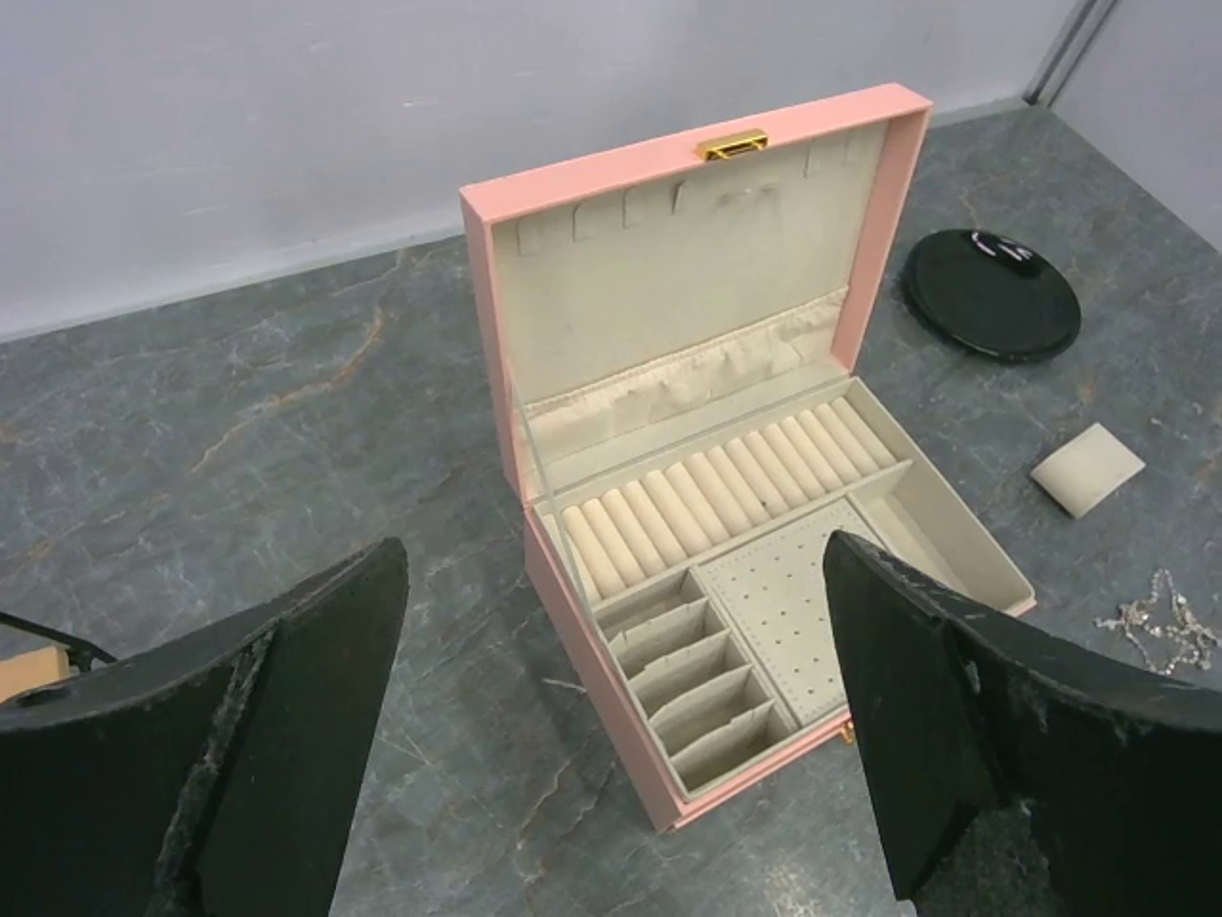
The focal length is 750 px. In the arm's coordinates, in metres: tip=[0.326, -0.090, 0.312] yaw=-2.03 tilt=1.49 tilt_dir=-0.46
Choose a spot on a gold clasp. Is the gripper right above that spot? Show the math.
Gold clasp: pixel (745, 142)
Spot straight below the gripper: (579, 819)
Error right in the picture: about 0.057 m
Error up in the picture: about 0.219 m
Picture right, in the arm's axes = (cos(yaw), sin(yaw)) = (cos(-2.03), sin(-2.03)) = (-0.443, -0.896)
Picture up, in the arm's axes = (-sin(yaw), cos(yaw)) = (0.896, -0.443)
Move = error right * picture right + error up * picture up = 0.057 * (-0.443, -0.896) + 0.219 * (0.896, -0.443) = (0.171, -0.148) m
New position = tip + move = (0.326, -0.090) + (0.171, -0.148) = (0.497, -0.238) m
Length of the move = sqrt(0.171^2 + (-0.148)^2) = 0.226 m
Lined up (within 0.02 m)? 0.226 >= 0.02, so no
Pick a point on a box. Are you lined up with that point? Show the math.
Box: pixel (676, 287)
Spot straight below the gripper: (579, 819)
Error right in the picture: about 0.038 m
Error up in the picture: about 0.217 m
Picture right, in the arm's axes = (cos(yaw), sin(yaw)) = (cos(-2.03), sin(-2.03)) = (-0.443, -0.896)
Picture up, in the arm's axes = (-sin(yaw), cos(yaw)) = (0.896, -0.443)
Move = error right * picture right + error up * picture up = 0.038 * (-0.443, -0.896) + 0.217 * (0.896, -0.443) = (0.178, -0.130) m
New position = tip + move = (0.326, -0.090) + (0.178, -0.130) = (0.504, -0.220) m
Length of the move = sqrt(0.178^2 + (-0.130)^2) = 0.220 m
Lined up (within 0.02 m)? 0.220 >= 0.02, so no
